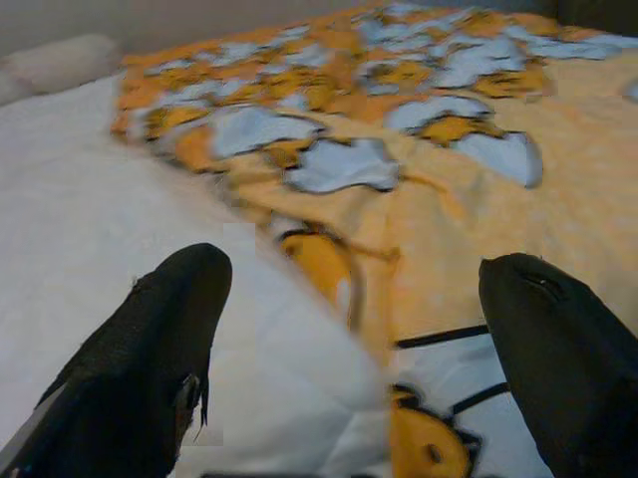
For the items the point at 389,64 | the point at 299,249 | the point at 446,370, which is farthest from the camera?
the point at 389,64

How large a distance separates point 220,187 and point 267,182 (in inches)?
2.96

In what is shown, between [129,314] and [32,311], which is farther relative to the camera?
[32,311]

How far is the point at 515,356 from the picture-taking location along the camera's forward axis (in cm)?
8.4

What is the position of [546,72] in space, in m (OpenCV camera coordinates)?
(0.338, -0.250, 0.604)

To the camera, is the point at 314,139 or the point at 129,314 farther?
the point at 314,139

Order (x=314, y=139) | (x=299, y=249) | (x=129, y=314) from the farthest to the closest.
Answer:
(x=314, y=139)
(x=299, y=249)
(x=129, y=314)

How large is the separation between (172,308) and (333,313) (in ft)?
0.912

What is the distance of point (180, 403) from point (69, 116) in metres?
1.012

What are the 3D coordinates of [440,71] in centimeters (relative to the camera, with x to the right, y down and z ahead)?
(20.2, -28.4, 68.5)

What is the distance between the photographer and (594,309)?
0.070m

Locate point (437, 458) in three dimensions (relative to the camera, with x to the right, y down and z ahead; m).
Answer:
(0.078, 0.147, 0.271)

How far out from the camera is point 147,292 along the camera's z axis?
7.4 cm

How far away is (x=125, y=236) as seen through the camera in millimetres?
477

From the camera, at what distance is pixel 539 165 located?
17.09 inches

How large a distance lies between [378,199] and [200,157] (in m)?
0.234

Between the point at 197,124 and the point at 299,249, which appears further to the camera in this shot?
the point at 197,124

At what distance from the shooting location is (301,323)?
1.119 ft

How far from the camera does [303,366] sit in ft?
1.044

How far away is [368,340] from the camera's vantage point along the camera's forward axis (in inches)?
12.51

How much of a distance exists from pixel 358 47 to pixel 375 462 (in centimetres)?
79.9

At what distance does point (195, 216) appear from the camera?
48.2 centimetres

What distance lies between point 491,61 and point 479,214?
1.446 feet
